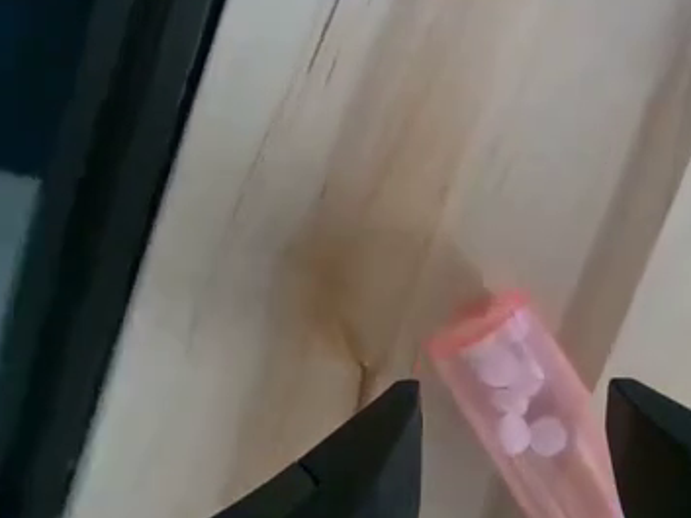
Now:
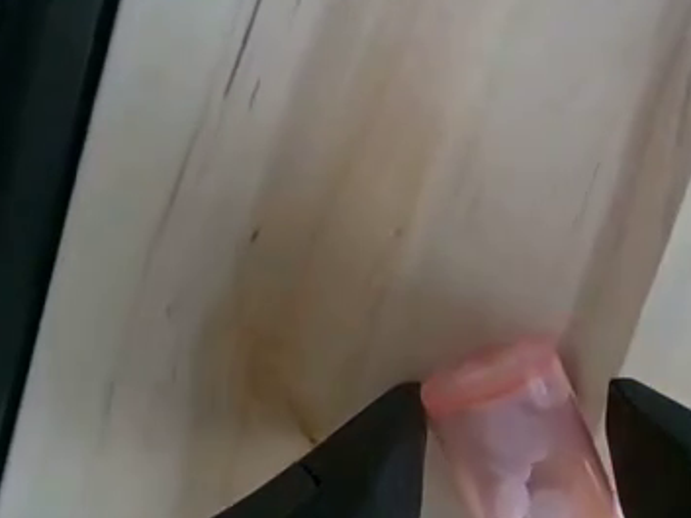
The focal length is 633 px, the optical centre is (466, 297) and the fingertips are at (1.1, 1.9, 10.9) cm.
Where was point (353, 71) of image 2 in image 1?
[411, 59]
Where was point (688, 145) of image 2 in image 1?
[687, 136]
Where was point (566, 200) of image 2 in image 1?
[581, 179]
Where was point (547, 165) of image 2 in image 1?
[566, 148]
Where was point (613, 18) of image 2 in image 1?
[631, 19]
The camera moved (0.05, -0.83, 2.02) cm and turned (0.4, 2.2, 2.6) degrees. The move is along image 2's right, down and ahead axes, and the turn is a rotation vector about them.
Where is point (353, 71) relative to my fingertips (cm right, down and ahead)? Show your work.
Match in image 1: (411, 59)
Lens distortion: small
With the camera's turn undone = (411, 59) rotated by (-0.4, -2.2, -2.6) degrees = (376, 66)
Disparity in x = 376 - 353 = 23 px
Pixels from centre = 376 - 466 = -90 px
Depth = (focal length * move right - pixels from centre * move ahead) / disparity = (633 * 0.05 - (-90) * 2.02) / 23 = (31.65 - (-181.8)) / 23 = 213.45 / 23 = 9.3 cm
Right of the camera = (x - centre x) * depth / focal length = (353 - 466) * 9.3 / 633 = -1.7 cm
Down from the camera = (y - centre y) * depth / focal length = (71 - 297) * 9.3 / 633 = -3.3 cm
Offset = (right, down, depth) - fingertips = (-1.7, -3.3, 9.3) - (1.1, 1.9, 10.9) = (-2.8, -5.2, -1.6) cm
Between the fingers? no
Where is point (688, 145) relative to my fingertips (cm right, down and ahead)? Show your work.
Match in image 1: (687, 136)
Lens distortion: small
With the camera's turn undone = (687, 136) rotated by (-0.4, -2.2, -2.6) degrees = (652, 133)
Disparity in x = 652 - 688 = -36 px
Pixels from centre = 652 - 466 = 186 px
Depth = (focal length * move right - pixels from centre * move ahead) / disparity = (633 * 0.05 - 186 * 2.02) / (-36) = (31.65 - 375.72) / (-36) = -344.07 / (-36) = 9.6 cm
Right of the camera = (x - centre x) * depth / focal length = (688 - 466) * 9.6 / 633 = 3.4 cm
Down from the camera = (y - centre y) * depth / focal length = (145 - 297) * 9.6 / 633 = -2.3 cm
Offset = (right, down, depth) - fingertips = (3.4, -2.3, 9.6) - (1.1, 1.9, 10.9) = (2.3, -4.2, -1.3) cm
Between the fingers? no
